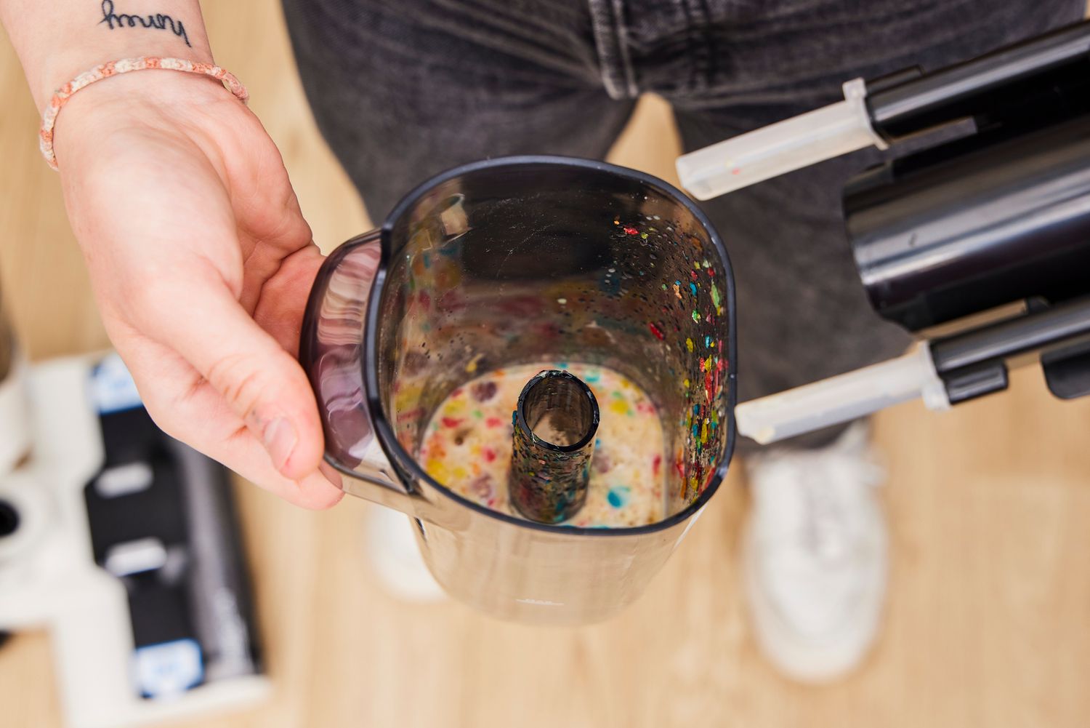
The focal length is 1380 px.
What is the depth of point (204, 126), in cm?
50.1
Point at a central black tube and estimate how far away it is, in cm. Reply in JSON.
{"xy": [553, 446], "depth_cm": 45.7}
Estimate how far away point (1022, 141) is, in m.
0.44
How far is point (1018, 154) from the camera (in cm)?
43.6
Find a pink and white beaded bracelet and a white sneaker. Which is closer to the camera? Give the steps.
Pink and white beaded bracelet: pixel (126, 69), depth ~ 49.7 cm
White sneaker: pixel (817, 556), depth ~ 92.0 cm
Comparison: 49.7 < 92.0
Answer: pink and white beaded bracelet
